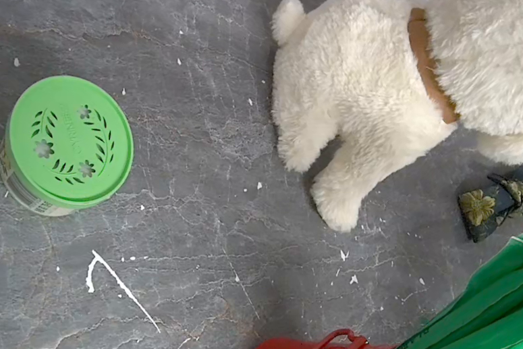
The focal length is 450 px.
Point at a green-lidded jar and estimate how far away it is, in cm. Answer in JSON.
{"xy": [69, 147], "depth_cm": 24.2}
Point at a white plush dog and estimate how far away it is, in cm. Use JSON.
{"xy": [515, 48], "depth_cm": 28.0}
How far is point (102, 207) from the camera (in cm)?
29.8
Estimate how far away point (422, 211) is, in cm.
50.5
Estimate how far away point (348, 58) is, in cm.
33.8
